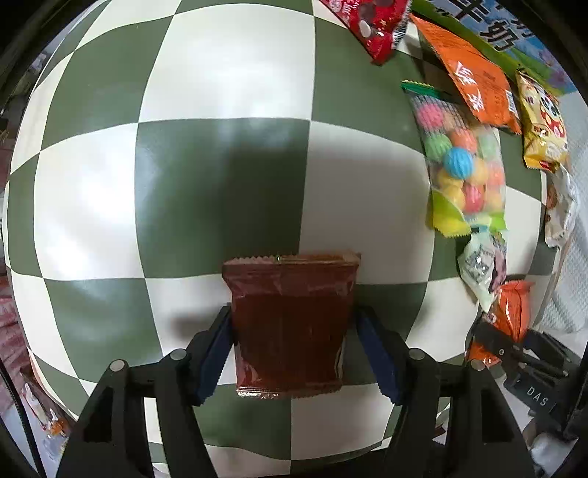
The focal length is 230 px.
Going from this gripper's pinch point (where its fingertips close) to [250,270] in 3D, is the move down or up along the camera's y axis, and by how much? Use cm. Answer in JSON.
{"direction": "up", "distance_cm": 2.7}

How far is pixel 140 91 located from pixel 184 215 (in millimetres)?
65

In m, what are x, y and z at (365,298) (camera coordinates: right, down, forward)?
(0.034, 0.024, 0.104)

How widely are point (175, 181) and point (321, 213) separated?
6.1cm

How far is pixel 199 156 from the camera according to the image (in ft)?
0.255

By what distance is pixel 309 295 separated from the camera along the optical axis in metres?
0.088

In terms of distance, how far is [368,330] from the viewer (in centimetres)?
8.4

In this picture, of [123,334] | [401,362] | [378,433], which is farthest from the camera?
[378,433]

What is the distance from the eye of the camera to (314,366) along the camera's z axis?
0.091 m

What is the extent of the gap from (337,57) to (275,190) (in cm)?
7.7

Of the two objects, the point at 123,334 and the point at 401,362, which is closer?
the point at 401,362

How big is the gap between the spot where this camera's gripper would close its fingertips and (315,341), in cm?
4.1

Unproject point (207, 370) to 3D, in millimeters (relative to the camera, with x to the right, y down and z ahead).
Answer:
(-28, 38, 59)

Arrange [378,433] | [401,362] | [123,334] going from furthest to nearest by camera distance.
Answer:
[378,433], [123,334], [401,362]

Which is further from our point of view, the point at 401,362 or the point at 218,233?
the point at 218,233

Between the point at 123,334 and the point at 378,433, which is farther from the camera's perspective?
the point at 378,433

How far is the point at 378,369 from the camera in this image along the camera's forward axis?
68 mm

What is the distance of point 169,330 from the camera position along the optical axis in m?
0.089

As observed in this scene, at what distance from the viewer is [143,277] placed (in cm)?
8.3

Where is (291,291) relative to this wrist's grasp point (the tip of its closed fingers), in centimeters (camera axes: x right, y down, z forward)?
(-0.2, -1.8, -4.3)

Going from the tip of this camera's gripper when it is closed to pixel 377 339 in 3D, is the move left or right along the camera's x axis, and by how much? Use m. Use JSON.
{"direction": "right", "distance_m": 0.030}

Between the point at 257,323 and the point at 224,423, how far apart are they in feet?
0.279

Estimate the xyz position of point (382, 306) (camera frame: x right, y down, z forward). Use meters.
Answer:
(0.044, 0.029, 0.106)

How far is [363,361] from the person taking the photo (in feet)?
0.354

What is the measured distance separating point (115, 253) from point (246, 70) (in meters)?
0.099

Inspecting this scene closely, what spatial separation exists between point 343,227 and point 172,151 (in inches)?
3.12

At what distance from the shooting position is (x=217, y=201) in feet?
0.273
